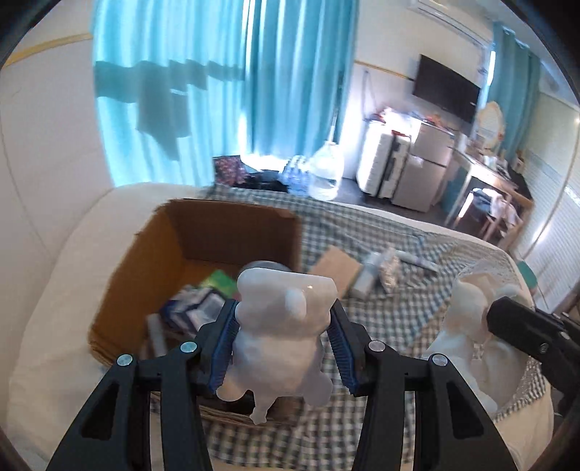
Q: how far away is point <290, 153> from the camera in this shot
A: It's about 208.3 centimeters away.
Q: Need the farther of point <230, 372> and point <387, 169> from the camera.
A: Point <387, 169>, I'd say.
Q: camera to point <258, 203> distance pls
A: Depth: 52.9 centimeters.
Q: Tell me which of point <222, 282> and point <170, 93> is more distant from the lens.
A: Probably point <170, 93>.
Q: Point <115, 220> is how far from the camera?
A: That's 47.2 centimeters.
